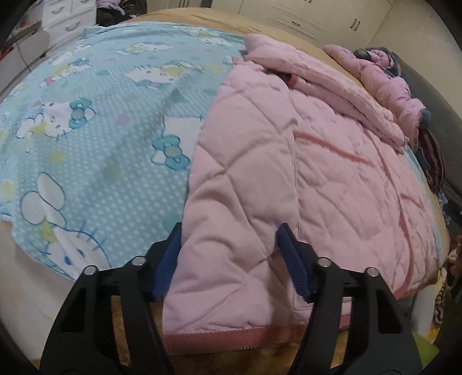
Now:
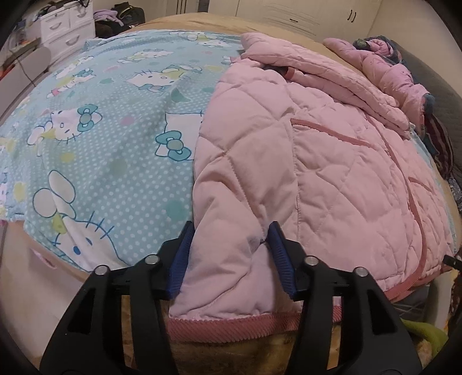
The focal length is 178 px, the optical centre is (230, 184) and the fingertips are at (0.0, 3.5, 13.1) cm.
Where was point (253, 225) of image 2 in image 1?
[253, 243]
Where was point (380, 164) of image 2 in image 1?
[376, 182]
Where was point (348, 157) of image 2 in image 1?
[348, 175]
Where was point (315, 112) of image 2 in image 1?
[317, 124]
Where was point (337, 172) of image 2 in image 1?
[336, 190]
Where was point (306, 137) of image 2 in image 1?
[308, 152]
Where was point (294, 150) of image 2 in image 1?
[296, 165]
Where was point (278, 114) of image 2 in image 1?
[281, 125]
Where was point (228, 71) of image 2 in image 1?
[231, 74]
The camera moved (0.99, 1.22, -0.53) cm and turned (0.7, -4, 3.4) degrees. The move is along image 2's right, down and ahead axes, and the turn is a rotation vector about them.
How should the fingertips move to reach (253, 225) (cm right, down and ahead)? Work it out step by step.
Same point in image 1: (253, 243)
Lens distortion: too large to triangulate
Depth by eye ≈ 10.4 cm
Right of the camera = (x - centre x) × depth / focal length = (253 - 230) × 10.4 / 178 = 1.3 cm
Down from the camera = (y - centre y) × depth / focal length = (225 - 184) × 10.4 / 178 = 2.4 cm
From the fingertips = (right, down, depth) - fingertips = (1.3, 2.4, 10.4) - (0.0, 3.5, 13.1) = (1.3, -1.1, -2.7) cm
Between the fingers? maybe
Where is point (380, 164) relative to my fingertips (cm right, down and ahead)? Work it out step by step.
Same point in image 1: (376, 182)
Lens distortion: large, but it has little effect on this depth
With the camera's turn undone = (376, 182) rotated by (-0.7, 4, -3.4) degrees = (398, 175)
Parallax in x = 398 - 380 = 18 px
Pixels from centre = 398 - 230 = 168 px
Depth = (focal length × move right - pixels from centre × move ahead) / parallax = (178 × 0.99 - 168 × (-0.53)) / 18 = (176.22 - (-89.04)) / 18 = 265.26 / 18 = 14.7 cm
Right of the camera ≈ 16.8 cm
Down from the camera ≈ -2.2 cm
From the fingertips = (right, down, depth) - fingertips = (16.8, -2.2, 14.7) - (0.0, 3.5, 13.1) = (16.8, -5.7, 1.6) cm
Between the fingers? no
